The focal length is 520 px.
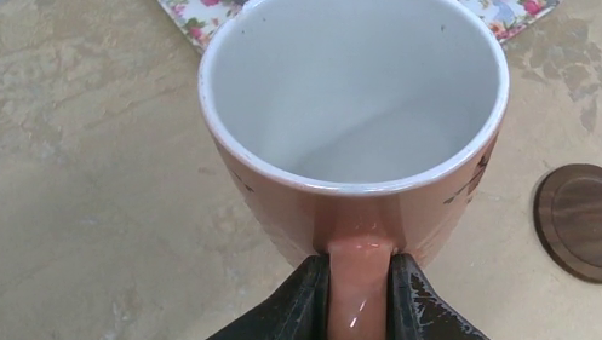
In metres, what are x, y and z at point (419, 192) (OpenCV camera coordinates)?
(0.028, 0.005, 0.118)

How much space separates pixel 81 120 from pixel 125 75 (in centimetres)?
4.1

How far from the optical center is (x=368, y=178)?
0.633 ft

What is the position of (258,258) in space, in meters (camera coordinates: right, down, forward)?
(-0.024, 0.054, 0.323)

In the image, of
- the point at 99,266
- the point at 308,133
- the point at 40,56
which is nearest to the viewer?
the point at 308,133

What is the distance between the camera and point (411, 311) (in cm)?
9.5

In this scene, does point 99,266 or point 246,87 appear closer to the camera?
point 246,87

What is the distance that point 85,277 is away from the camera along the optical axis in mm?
314

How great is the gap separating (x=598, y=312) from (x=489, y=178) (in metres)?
0.116

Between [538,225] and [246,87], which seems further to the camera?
[538,225]

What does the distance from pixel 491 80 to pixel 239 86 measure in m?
0.071

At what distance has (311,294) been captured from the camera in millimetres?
109

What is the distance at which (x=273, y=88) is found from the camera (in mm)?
170

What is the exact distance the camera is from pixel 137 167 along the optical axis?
0.344 m

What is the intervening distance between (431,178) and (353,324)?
0.038m

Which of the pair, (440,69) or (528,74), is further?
(528,74)

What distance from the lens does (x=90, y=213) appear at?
0.330 metres

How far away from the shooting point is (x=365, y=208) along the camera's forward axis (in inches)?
4.75

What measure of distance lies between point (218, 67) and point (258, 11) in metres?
0.023

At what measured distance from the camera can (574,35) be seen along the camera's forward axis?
16.46 inches

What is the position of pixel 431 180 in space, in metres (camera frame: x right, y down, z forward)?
(0.030, 0.002, 0.115)

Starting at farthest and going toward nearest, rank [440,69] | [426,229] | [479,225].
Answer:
[479,225], [440,69], [426,229]

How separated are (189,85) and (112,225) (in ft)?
0.351
